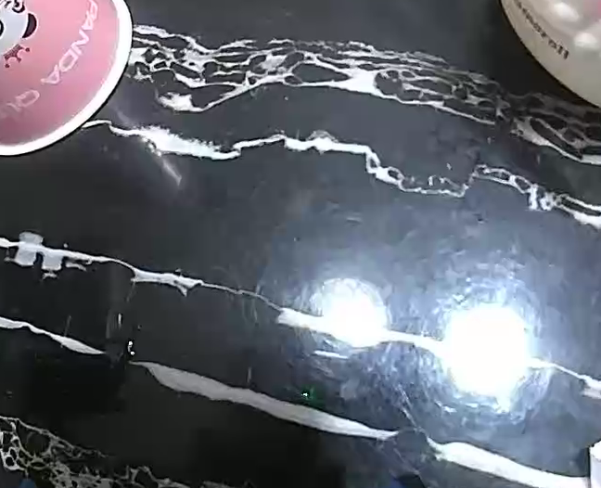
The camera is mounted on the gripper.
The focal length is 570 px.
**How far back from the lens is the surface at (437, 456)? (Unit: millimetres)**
169mm

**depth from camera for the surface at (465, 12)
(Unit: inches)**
8.1in

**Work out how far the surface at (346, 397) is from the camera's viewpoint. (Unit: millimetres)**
176mm

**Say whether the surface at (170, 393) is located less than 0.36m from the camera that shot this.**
Yep

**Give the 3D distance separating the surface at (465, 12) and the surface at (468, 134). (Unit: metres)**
0.054m

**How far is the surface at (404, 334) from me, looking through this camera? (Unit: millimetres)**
179mm

